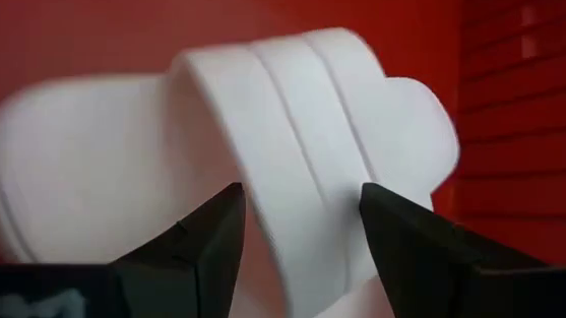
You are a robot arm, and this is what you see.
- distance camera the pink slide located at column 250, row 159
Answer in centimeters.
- Approx. 10.0 centimetres.
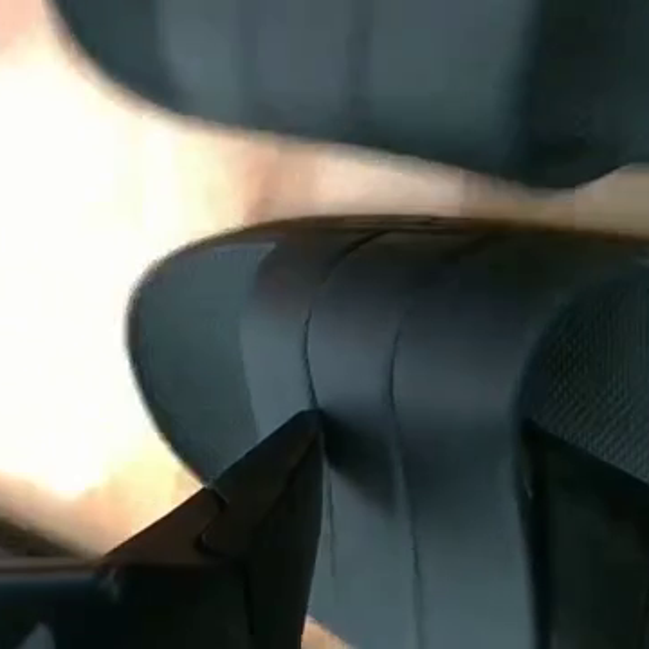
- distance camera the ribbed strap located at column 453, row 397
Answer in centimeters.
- Approx. 9.8 centimetres.
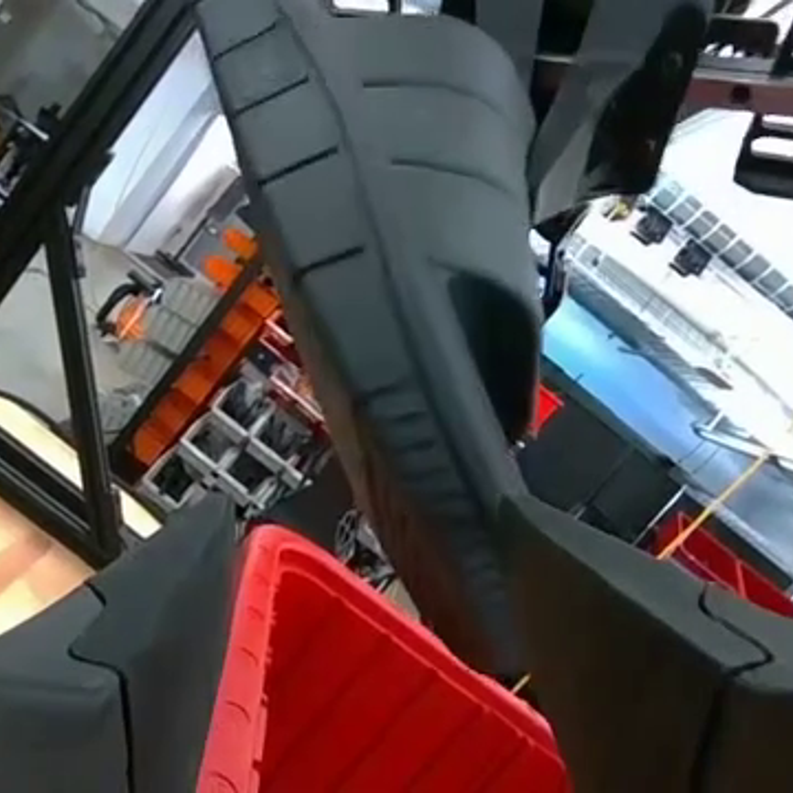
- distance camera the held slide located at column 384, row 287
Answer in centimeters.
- Approx. 11.8 centimetres.
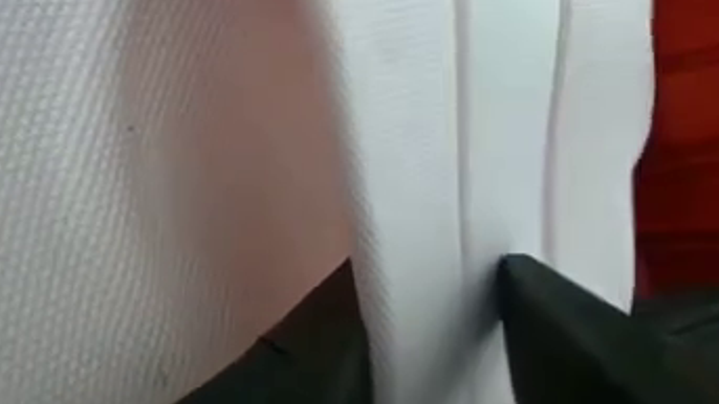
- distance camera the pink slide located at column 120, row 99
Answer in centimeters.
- Approx. 10.7 centimetres.
